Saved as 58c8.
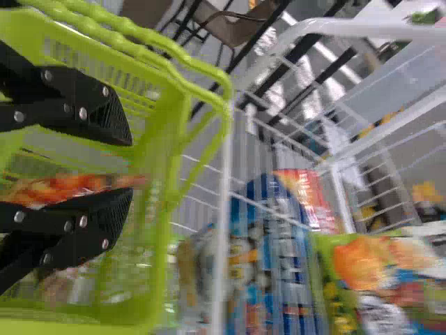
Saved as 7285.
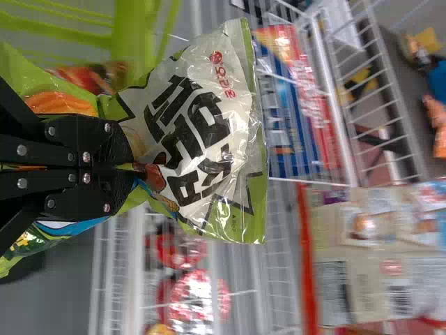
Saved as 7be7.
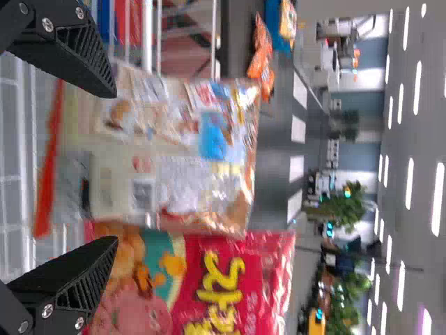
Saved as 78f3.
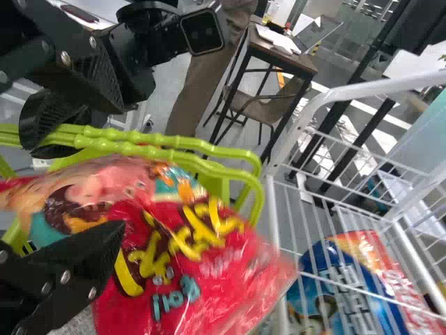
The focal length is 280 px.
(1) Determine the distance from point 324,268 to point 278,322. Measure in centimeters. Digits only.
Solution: 19.1
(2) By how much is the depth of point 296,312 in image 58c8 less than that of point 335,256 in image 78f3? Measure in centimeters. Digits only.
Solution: 6.7
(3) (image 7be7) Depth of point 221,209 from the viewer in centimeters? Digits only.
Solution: 27.1
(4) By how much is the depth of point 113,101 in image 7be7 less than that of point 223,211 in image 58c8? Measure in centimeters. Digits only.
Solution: 7.7
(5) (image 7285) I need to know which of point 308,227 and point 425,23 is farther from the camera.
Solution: point 425,23
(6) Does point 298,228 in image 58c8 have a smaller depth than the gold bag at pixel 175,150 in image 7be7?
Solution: no
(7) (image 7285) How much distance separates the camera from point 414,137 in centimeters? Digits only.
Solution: 100.7
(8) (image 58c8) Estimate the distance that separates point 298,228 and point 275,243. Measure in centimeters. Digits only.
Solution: 4.2
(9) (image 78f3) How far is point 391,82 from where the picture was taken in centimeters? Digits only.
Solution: 36.0
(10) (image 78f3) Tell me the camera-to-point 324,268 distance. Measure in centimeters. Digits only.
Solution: 42.4
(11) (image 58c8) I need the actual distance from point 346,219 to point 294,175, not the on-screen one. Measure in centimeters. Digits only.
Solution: 11.5
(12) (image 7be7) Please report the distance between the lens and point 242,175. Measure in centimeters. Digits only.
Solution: 26.8
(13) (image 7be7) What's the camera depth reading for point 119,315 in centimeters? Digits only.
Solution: 26.2
